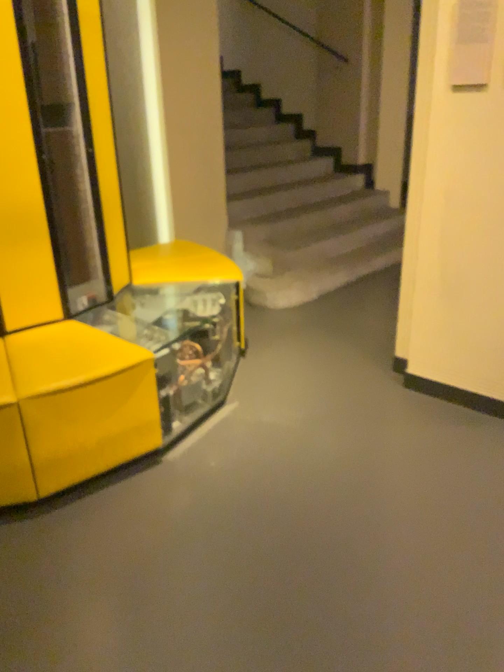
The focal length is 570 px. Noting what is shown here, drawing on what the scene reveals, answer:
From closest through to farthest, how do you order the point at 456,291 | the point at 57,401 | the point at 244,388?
1. the point at 57,401
2. the point at 456,291
3. the point at 244,388

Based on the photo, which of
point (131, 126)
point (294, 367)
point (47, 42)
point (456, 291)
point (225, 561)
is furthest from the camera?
point (131, 126)

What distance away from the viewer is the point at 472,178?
2322 millimetres

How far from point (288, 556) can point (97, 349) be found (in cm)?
104

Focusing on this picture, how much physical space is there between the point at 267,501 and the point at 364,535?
0.38 meters

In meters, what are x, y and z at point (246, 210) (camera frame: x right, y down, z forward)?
(-0.04, -1.01, 4.81)

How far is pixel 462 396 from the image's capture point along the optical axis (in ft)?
8.72

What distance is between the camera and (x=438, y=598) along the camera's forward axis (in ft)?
5.51

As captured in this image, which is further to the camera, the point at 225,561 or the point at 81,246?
the point at 81,246

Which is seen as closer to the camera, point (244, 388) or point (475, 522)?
point (475, 522)

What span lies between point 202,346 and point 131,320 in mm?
376

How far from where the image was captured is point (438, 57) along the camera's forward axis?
228cm

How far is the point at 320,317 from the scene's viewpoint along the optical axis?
379 cm

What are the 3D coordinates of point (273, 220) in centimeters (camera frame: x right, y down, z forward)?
(19, -92, 480)

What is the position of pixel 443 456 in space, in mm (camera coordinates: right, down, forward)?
(790, 525, 2322)

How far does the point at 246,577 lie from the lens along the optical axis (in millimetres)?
1771

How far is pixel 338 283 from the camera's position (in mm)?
4344

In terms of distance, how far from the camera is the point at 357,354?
3.27 m

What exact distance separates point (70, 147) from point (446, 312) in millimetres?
1814

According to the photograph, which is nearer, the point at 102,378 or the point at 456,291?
the point at 102,378

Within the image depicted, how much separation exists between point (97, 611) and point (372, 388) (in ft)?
5.60

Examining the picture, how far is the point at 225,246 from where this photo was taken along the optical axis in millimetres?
4152

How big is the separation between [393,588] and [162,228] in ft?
9.61
